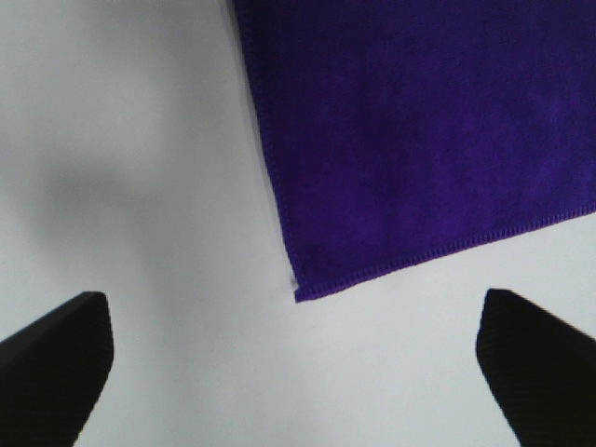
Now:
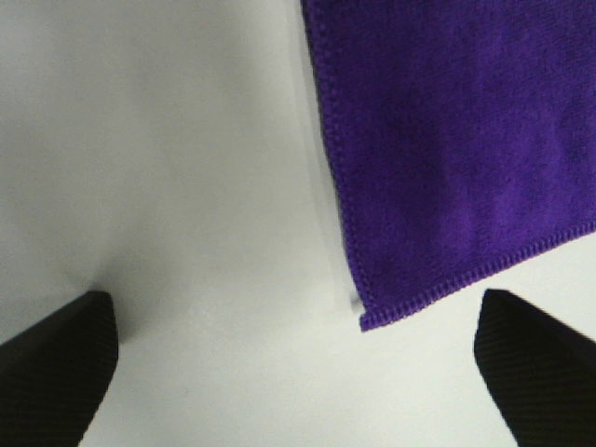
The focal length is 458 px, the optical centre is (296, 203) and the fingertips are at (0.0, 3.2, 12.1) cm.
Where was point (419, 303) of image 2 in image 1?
[341, 284]
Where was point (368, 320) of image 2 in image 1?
[300, 294]
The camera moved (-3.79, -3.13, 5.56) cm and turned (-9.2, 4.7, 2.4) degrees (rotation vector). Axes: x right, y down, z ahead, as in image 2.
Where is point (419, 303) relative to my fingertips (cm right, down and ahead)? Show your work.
Same point in image 1: (341, 284)
Lens distortion: small
Corrected for the turn = (341, 284) rotated by (9.2, -4.7, -2.4) degrees = (305, 208)
Parallax in x = 305 − 419 = -114 px
Pixels from centre = 305 − 296 = 9 px
Depth = (focal length × move right − pixels from centre × move ahead) ÷ parallax = (458 × (-3.79) − 9 × 5.56) ÷ (-114) = (-1735.82 − 50.04) ÷ (-114) = -1785.86 ÷ (-114) = 15.7 cm
Right of the camera = (x − centre x) × depth ÷ focal length = (419 − 296) × 15.7 ÷ 458 = 4.2 cm
Down from the camera = (y − centre y) × depth ÷ focal length = (303 − 203) × 15.7 ÷ 458 = 3.4 cm
Offset = (right, down, depth) − fingertips = (4.2, 3.4, 15.7) − (0.0, 3.2, 12.1) = (4.2, 0.2, 3.6) cm
Between the fingers? no
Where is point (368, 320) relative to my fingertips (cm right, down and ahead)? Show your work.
Same point in image 1: (300, 294)
Lens distortion: small
Corrected for the turn = (300, 294) rotated by (9.2, -4.7, -2.4) degrees = (265, 220)
Parallax in x = 265 − 368 = -103 px
Pixels from centre = 265 − 296 = -31 px
Depth = (focal length × move right − pixels from centre × move ahead) ÷ parallax = (458 × (-3.79) − (-31) × 5.56) ÷ (-103) = (-1735.82 − (-172.36)) ÷ (-103) = -1563.46 ÷ (-103) = 15.2 cm
Right of the camera = (x − centre x) × depth ÷ focal length = (368 − 296) × 15.2 ÷ 458 = 2.4 cm
Down from the camera = (y − centre y) × depth ÷ focal length = (320 − 203) × 15.2 ÷ 458 = 3.9 cm
Offset = (right, down, depth) − fingertips = (2.4, 3.9, 15.2) − (0.0, 3.2, 12.1) = (2.4, 0.7, 3.1) cm
Between the fingers? no
